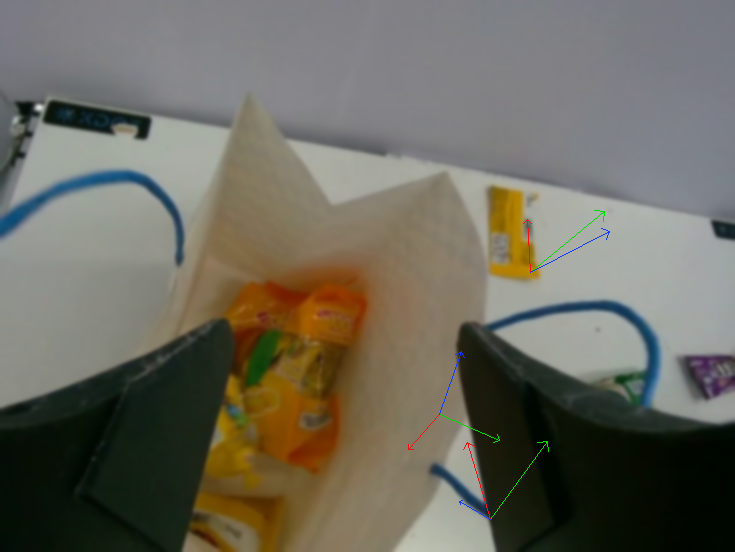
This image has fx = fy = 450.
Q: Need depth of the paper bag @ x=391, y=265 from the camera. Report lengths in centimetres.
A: 34.4 cm
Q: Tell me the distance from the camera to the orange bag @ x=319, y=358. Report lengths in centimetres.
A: 38.0 cm
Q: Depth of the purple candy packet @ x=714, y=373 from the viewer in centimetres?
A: 60.1 cm
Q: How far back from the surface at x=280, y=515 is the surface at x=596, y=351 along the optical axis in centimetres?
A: 19.1 cm
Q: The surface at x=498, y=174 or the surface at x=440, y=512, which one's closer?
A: the surface at x=440, y=512
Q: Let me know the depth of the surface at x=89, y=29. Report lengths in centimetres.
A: 44.8 cm
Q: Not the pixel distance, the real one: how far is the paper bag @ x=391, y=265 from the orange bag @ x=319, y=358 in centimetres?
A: 10.3 cm
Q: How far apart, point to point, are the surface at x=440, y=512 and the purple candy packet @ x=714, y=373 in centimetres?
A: 43.5 cm
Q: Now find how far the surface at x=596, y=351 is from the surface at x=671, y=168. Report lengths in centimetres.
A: 29.1 cm
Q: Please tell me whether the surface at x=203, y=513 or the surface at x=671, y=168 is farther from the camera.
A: the surface at x=671, y=168
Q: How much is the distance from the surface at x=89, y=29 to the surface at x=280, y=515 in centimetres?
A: 50.5 cm
